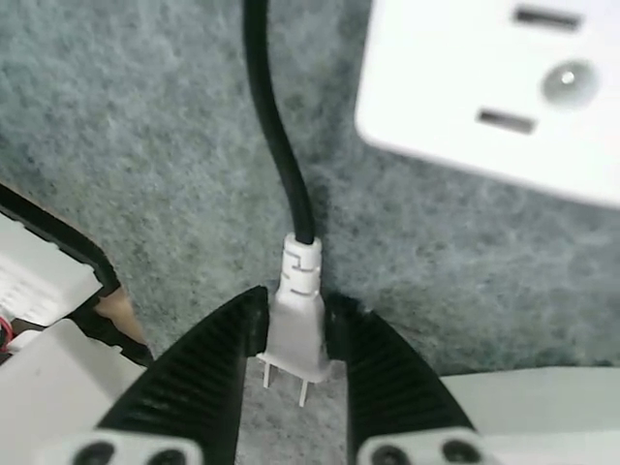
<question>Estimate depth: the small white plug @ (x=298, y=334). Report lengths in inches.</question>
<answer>roughly 4.6 in</answer>
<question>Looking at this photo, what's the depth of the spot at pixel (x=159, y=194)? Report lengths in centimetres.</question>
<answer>roughly 13.1 cm</answer>
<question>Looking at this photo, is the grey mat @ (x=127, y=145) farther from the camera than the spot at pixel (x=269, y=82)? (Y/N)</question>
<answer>Y</answer>
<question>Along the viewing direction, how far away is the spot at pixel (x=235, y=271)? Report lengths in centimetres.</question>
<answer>roughly 13.7 cm</answer>
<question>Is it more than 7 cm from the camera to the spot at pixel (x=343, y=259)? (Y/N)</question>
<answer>Y</answer>
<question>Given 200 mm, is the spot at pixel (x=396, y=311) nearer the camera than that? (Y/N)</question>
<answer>Y</answer>
